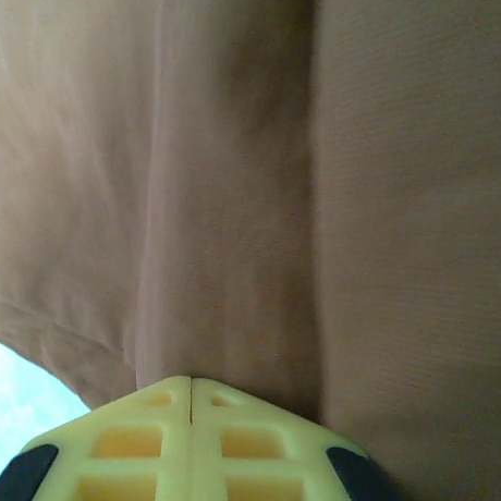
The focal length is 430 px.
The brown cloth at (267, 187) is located 4.9 cm from the end effector's fingertips.
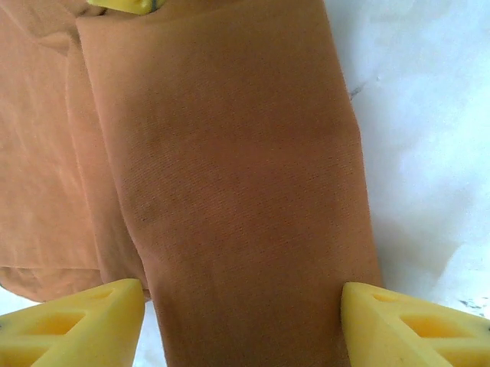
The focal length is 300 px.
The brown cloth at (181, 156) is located 4.8 cm from the end effector's fingertips.
